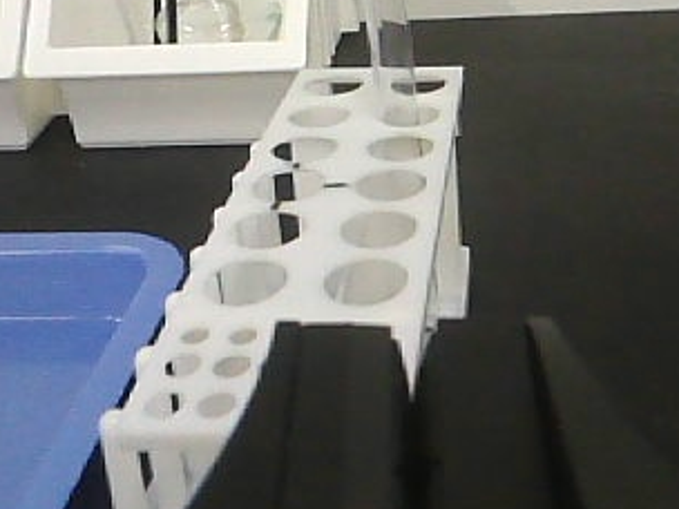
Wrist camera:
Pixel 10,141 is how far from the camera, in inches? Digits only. 25.4
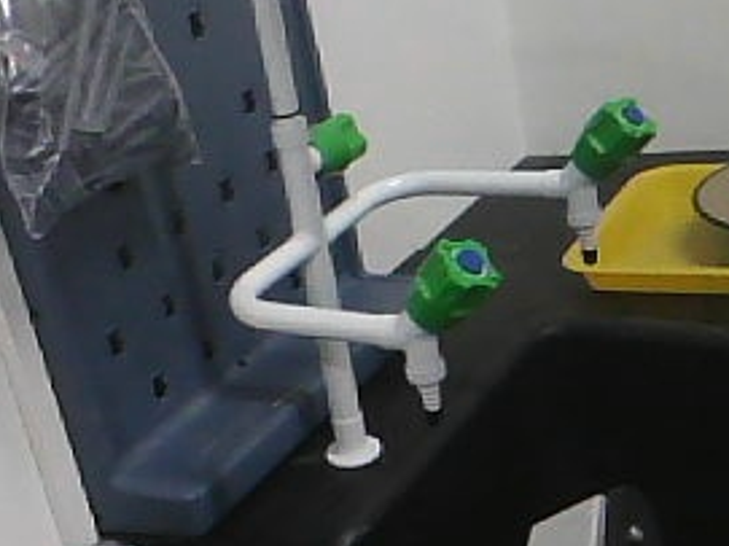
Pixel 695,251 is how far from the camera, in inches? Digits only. 49.3
